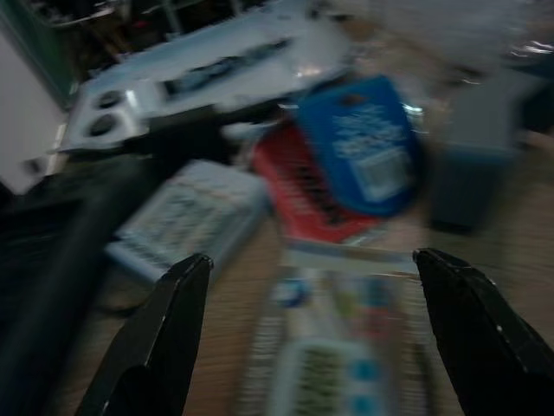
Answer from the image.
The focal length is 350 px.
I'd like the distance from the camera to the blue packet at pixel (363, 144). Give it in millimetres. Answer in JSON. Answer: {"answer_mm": 197}
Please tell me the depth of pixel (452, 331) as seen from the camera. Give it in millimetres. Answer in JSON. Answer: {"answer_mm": 85}
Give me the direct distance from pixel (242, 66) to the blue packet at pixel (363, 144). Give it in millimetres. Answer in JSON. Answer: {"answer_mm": 204}
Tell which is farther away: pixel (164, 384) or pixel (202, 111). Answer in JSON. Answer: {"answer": "pixel (202, 111)"}
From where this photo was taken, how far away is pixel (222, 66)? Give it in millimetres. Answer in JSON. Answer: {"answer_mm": 357}
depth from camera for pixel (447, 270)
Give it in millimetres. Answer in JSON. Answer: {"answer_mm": 87}
